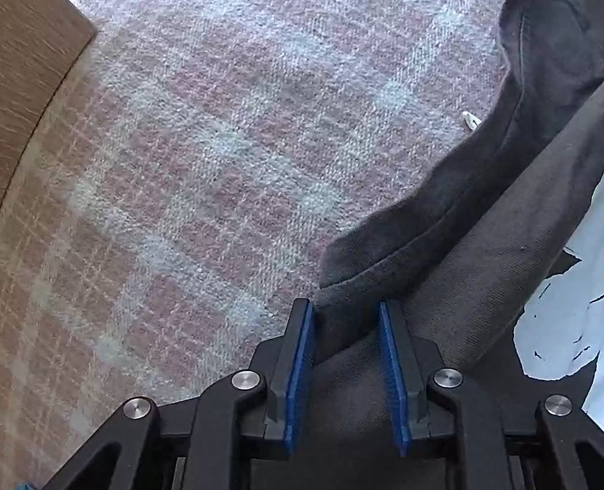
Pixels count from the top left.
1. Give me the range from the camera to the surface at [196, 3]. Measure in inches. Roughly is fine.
around 6 inches
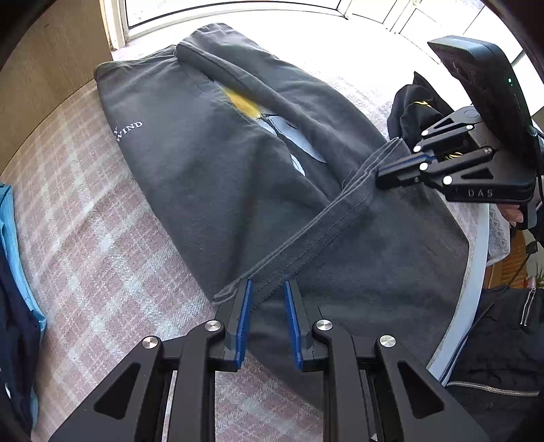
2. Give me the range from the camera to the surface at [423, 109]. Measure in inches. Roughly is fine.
around 6 inches
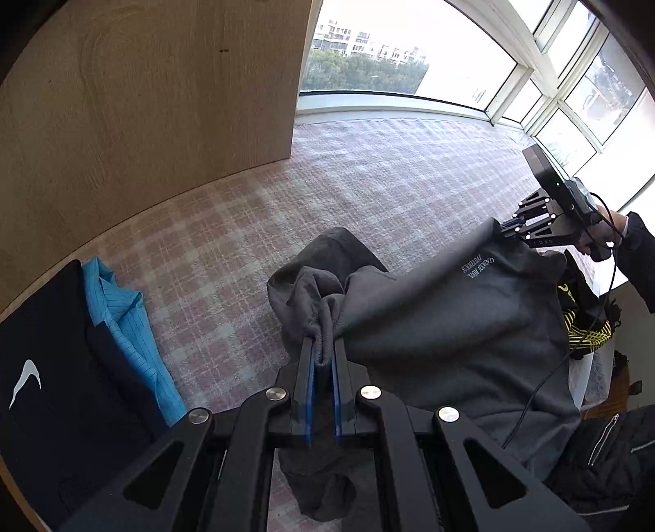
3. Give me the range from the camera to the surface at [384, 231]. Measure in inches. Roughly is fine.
around 13 inches
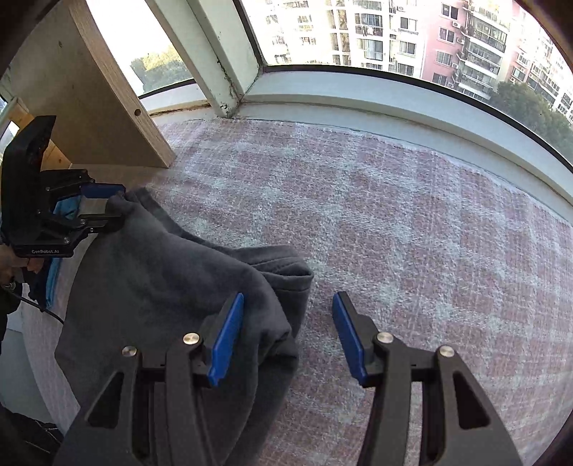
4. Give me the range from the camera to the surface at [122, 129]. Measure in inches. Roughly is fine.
around 6 inches
